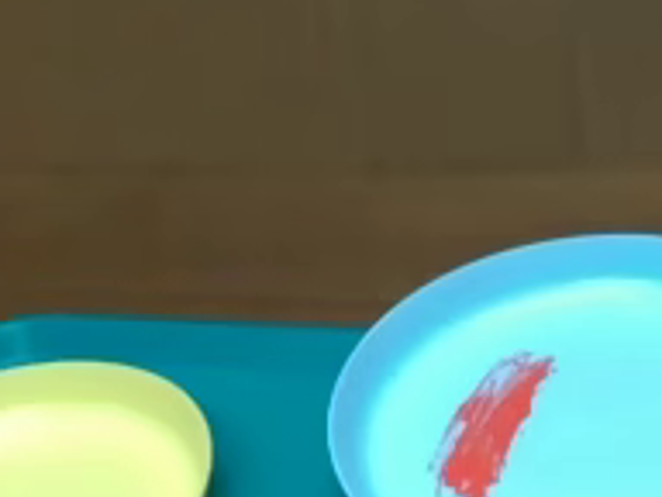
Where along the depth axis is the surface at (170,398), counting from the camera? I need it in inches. Around 17.8 inches.
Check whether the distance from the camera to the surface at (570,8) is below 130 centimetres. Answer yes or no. Yes
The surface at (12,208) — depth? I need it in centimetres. I'd estimate 73.6 centimetres.
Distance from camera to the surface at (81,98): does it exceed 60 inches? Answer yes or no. No
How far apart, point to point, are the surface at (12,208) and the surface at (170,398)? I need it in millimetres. Estimated: 331 millimetres.
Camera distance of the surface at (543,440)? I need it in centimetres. It's roughly 40.3 centimetres from the lens.
